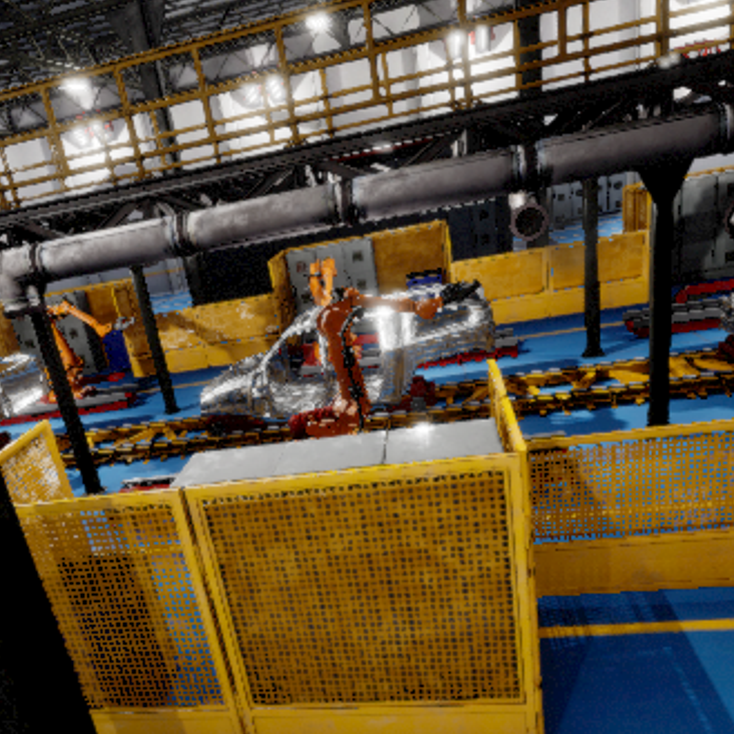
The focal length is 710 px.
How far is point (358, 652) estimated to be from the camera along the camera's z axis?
4464mm

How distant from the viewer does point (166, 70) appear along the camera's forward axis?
3169 centimetres

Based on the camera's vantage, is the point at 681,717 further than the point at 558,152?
No

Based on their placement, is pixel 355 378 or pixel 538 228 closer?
pixel 355 378

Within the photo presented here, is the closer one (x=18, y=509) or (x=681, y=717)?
(x=18, y=509)

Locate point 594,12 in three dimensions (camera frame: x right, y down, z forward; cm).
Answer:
(808, -1266, 3049)

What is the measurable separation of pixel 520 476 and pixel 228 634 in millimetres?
2141

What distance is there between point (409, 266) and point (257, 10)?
12374 millimetres

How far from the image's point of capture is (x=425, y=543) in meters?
4.39

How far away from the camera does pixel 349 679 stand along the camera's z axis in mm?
4526

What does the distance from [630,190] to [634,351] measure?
5.57 meters

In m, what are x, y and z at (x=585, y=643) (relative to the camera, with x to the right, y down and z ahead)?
(1.75, 2.27, 5.76)

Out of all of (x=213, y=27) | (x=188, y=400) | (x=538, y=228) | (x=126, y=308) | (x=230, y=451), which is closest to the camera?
(x=230, y=451)

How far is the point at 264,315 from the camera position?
17294 millimetres

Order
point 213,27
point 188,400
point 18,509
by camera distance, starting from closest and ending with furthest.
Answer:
point 18,509
point 188,400
point 213,27

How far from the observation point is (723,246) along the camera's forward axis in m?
17.6

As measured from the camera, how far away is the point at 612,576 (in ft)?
21.0

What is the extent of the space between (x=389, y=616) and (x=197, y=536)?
1.32 metres

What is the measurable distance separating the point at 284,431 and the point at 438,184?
4744 millimetres

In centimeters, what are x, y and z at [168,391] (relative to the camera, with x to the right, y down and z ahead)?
(-402, 55, 1404)

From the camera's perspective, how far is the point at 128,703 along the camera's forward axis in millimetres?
4722

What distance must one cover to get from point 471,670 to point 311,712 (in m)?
1.13

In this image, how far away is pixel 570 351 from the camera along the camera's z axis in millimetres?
14014
